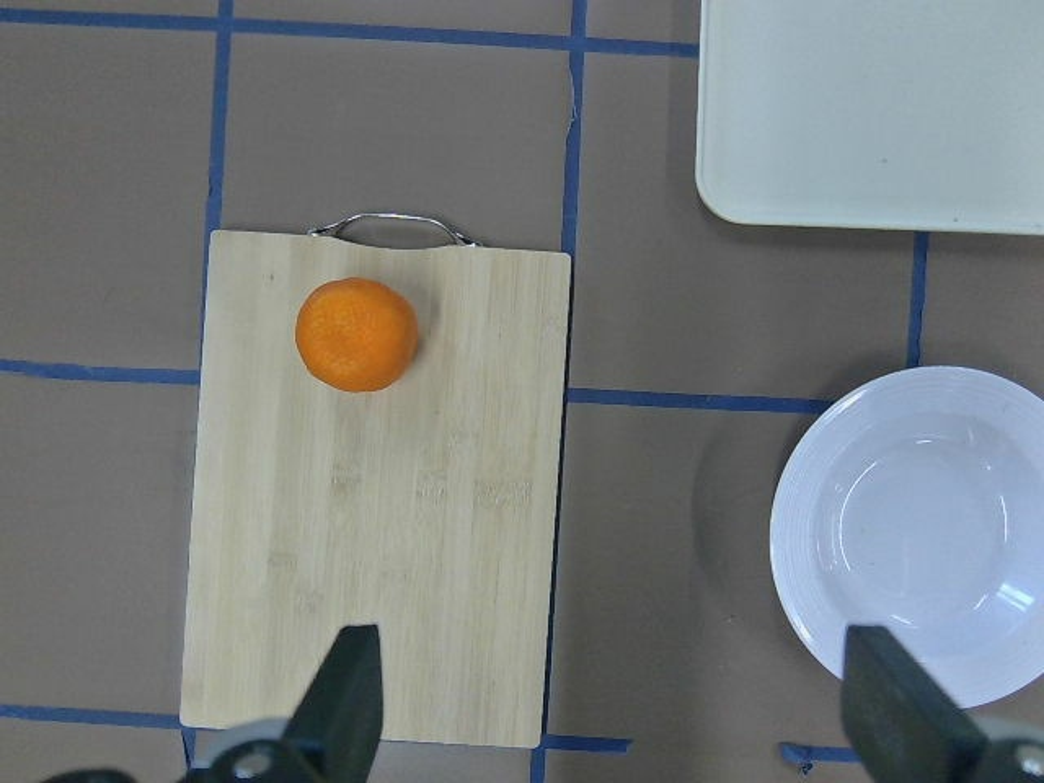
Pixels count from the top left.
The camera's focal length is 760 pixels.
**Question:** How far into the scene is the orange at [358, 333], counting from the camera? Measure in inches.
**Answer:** Somewhere near 17.4 in.

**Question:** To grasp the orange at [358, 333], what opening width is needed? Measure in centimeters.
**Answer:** 7.3 cm wide.

